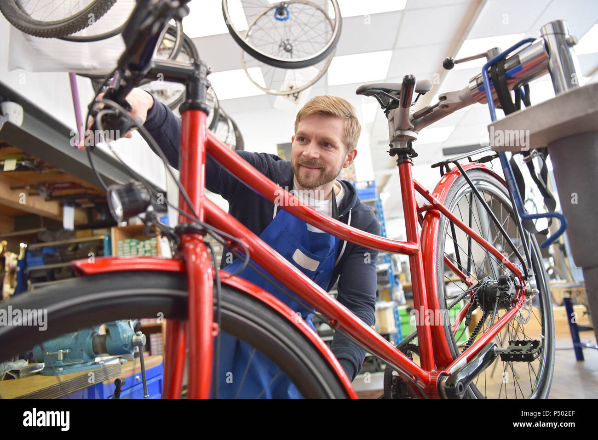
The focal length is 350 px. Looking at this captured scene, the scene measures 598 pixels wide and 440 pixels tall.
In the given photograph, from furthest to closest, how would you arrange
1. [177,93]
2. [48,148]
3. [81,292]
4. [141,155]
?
[141,155], [177,93], [48,148], [81,292]

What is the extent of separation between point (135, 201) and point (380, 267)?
3205 mm

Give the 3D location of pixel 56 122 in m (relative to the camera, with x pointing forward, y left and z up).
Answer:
(2.06, 1.41, 0.56)

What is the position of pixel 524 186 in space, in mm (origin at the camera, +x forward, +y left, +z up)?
(737, -469, 70)

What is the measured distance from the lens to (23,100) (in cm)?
179

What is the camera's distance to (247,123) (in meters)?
4.77

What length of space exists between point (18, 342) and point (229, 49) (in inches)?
145

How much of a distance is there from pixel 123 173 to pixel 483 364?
3109 mm

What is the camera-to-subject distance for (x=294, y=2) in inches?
108

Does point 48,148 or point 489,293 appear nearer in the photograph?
point 489,293

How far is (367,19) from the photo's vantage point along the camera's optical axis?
3.30 metres

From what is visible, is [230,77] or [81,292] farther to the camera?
[230,77]

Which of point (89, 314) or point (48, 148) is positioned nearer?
point (89, 314)

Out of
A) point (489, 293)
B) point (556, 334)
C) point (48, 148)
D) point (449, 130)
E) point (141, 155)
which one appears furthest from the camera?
point (449, 130)

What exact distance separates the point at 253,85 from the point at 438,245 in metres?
3.78

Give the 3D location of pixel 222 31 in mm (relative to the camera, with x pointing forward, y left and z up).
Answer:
(3301, 708, 1750)

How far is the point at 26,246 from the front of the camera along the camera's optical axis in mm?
3496

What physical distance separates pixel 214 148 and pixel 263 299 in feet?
0.87

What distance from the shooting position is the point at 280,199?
64 cm

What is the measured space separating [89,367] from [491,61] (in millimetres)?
1437

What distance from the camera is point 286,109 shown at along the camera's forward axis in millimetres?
3580

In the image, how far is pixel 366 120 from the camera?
526cm

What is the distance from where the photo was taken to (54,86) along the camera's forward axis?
6.74 ft
